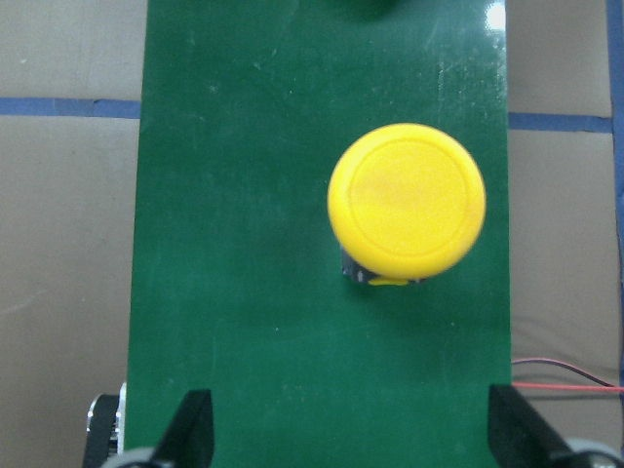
the yellow button located at 406,199 alignment move from the gripper's centerline = 1.4 centimeters right; 7.1 centimeters up
